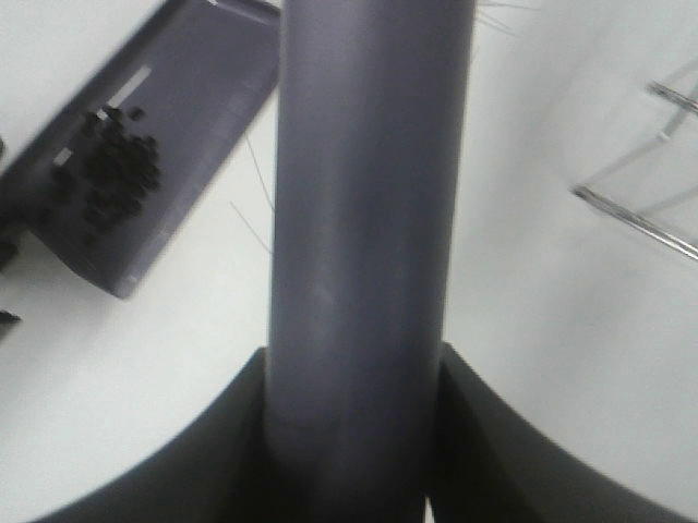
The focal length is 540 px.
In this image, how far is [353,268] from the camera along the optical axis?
0.282ft

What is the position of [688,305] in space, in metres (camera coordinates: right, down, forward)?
(0.206, 0.038, 0.334)

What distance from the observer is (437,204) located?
0.294 ft

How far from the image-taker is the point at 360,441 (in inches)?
3.54

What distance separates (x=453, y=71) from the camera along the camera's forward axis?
0.087 metres

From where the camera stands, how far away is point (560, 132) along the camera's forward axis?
347 mm

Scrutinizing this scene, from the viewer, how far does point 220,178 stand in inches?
14.41

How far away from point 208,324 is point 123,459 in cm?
10.3

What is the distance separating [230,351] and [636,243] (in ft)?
0.866

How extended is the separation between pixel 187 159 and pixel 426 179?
1.015ft

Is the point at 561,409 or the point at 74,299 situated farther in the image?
the point at 74,299

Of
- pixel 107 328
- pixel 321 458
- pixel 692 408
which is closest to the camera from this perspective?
pixel 321 458

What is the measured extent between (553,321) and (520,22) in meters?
0.193

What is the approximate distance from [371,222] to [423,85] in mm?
23

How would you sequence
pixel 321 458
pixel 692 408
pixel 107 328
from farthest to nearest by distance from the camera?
pixel 107 328 > pixel 692 408 > pixel 321 458

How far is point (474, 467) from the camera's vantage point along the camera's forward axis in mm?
80

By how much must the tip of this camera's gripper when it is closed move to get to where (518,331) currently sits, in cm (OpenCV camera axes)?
(10.5, 2.4, 22.0)

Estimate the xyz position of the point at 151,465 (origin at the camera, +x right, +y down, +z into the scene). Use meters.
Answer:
(-0.026, 0.029, 0.073)

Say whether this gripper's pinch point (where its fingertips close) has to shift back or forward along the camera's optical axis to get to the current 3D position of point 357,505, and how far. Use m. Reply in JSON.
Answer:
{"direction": "back", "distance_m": 0.030}

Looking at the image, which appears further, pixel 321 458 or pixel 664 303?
pixel 664 303

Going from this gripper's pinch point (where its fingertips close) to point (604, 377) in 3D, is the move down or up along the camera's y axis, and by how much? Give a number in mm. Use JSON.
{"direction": "down", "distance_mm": 51}

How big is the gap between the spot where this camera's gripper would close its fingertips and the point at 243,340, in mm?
247

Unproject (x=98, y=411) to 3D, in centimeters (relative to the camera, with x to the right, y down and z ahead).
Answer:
(-16.4, 11.1, 36.2)

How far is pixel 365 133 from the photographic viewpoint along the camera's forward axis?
3.28 inches

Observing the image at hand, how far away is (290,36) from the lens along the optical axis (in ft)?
0.288

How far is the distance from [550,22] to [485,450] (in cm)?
34.2
